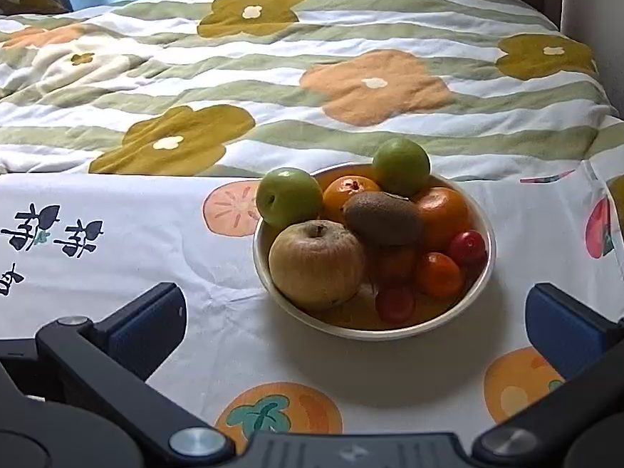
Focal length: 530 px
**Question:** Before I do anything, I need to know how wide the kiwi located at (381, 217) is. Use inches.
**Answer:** It measures about 1.6 inches.

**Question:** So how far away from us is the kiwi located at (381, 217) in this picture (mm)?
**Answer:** Maybe 402 millimeters.

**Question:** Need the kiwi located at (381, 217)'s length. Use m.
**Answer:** It's about 0.060 meters long.

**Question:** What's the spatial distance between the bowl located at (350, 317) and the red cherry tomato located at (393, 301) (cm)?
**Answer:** About 3.8 centimeters.

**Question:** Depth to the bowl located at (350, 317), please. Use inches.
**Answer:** It's 15.8 inches away.

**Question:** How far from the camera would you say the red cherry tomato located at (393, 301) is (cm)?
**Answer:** It's about 39.2 centimeters away.

